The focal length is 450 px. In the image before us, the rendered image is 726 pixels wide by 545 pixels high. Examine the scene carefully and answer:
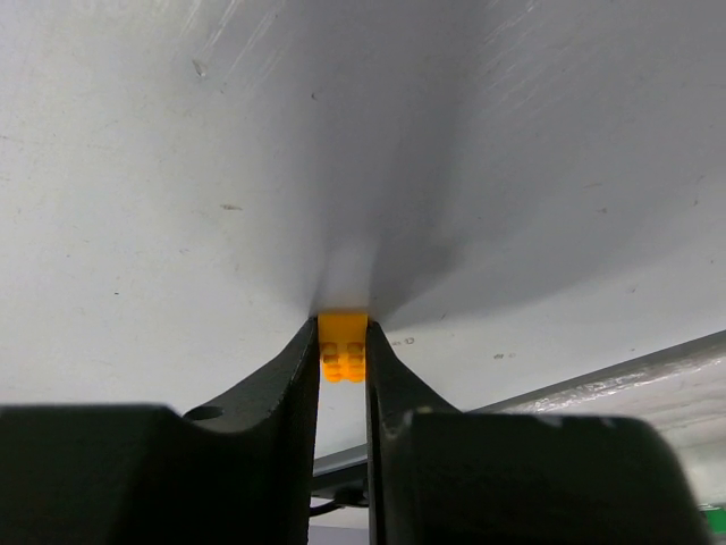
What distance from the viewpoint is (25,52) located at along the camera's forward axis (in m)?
0.07

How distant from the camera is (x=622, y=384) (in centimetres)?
19.0

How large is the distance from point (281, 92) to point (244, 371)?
0.13 meters

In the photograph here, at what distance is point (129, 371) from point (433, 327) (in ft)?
0.41

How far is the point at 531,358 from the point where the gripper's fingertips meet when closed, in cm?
7.9

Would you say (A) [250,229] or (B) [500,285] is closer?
(A) [250,229]

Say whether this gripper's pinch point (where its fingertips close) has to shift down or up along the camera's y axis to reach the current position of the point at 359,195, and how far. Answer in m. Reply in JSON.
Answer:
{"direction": "up", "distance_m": 0.035}

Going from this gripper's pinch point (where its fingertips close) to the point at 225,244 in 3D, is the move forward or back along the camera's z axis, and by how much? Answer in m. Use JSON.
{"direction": "back", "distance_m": 0.037}

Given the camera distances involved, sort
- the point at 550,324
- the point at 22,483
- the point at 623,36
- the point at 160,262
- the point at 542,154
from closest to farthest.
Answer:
the point at 22,483 < the point at 623,36 < the point at 542,154 < the point at 160,262 < the point at 550,324

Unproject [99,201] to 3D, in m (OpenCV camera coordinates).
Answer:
(-0.059, -0.017, 0.099)

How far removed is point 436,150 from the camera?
0.09m

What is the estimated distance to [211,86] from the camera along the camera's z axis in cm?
7.6

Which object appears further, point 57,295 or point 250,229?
point 57,295

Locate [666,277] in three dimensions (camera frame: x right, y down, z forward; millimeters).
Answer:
(89, 1, 128)

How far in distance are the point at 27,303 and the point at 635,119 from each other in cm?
16.8

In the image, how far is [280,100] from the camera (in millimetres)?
79

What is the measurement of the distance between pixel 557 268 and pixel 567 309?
1.03 inches

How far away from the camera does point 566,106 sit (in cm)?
8.0

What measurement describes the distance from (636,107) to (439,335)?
0.312 ft

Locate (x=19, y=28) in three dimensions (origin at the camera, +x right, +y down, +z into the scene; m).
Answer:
(-0.053, -0.038, 0.068)

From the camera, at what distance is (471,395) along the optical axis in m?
0.21

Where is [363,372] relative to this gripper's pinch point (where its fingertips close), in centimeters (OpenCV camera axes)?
(0.7, 1.6, 0.5)

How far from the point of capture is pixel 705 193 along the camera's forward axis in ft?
0.33

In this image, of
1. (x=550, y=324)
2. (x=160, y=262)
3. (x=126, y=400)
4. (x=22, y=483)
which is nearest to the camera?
(x=22, y=483)

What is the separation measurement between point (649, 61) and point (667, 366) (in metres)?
0.15

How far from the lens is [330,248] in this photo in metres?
0.12

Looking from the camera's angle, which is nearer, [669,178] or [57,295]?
[669,178]
